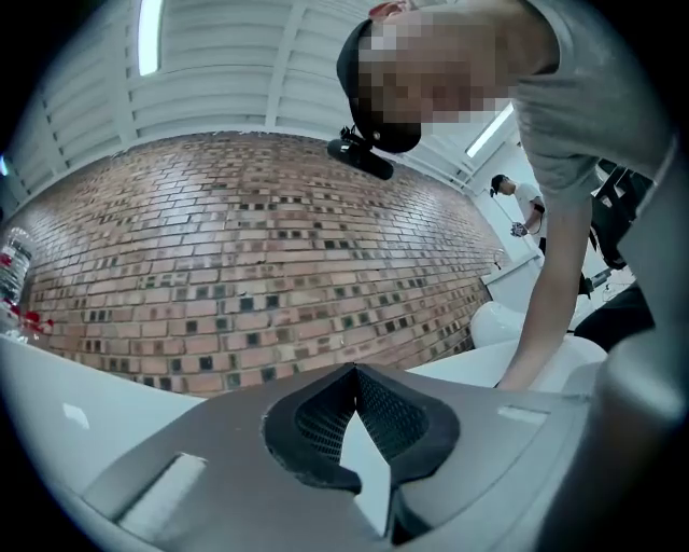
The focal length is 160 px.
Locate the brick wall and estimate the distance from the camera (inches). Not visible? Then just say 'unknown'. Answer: (x=248, y=270), 22 inches
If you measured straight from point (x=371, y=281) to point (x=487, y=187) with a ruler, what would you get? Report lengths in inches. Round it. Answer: 127 inches
